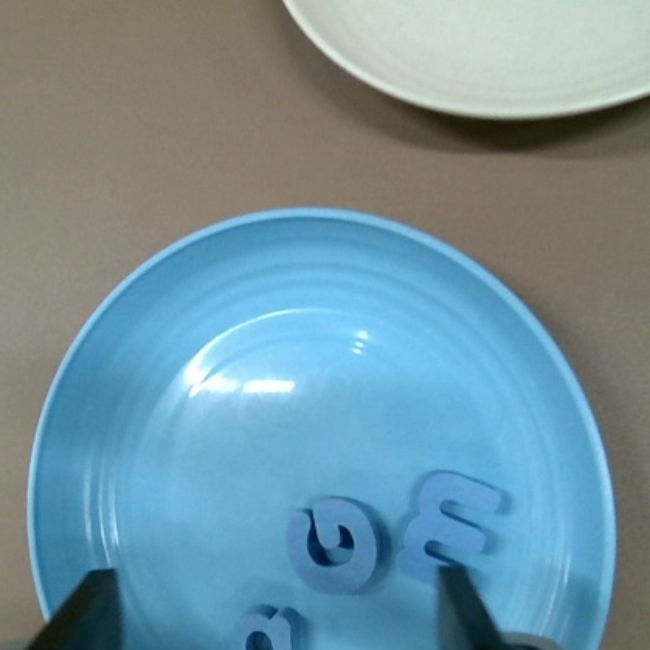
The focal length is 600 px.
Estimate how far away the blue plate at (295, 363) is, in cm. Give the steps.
Real span ~ 19.4 cm
Edges: (31, 472), (605, 468)
Span in the image = sqrt((605 - 31)**2 + (472 - 468)**2) = 574 px
Depth = focal length * real span / span in the image = 600 * 19.4 / 574 = 20.3 cm
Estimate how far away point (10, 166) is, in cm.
27.4
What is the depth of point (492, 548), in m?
0.191
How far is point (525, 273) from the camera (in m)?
0.201
